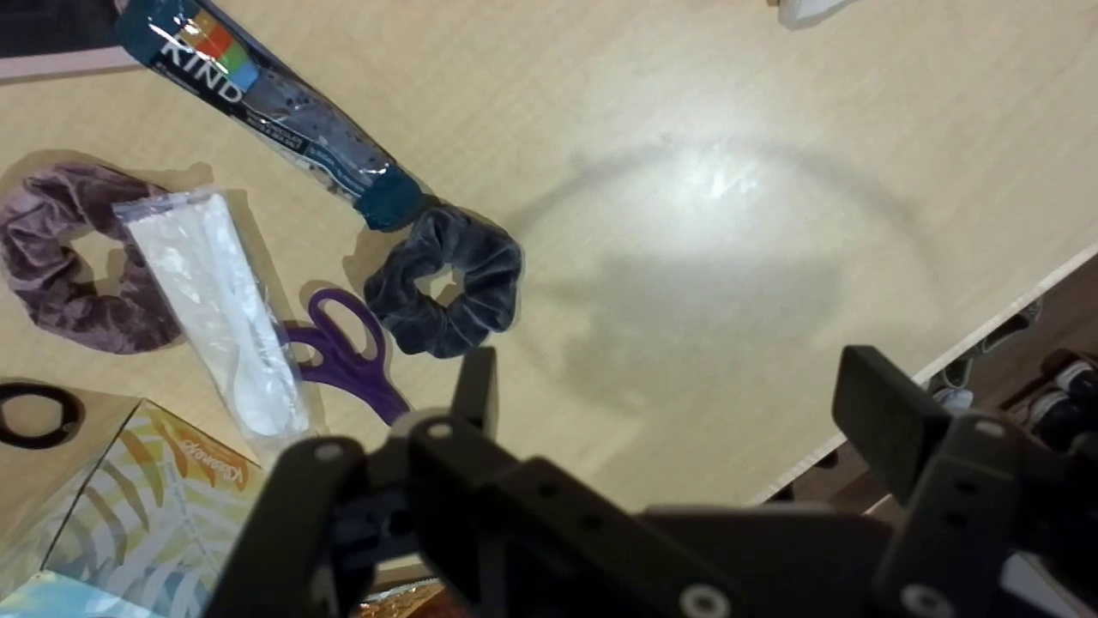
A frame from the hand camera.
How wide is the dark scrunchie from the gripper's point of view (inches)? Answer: 3.5
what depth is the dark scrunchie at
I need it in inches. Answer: 15.8
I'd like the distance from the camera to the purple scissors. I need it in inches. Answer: 16.7
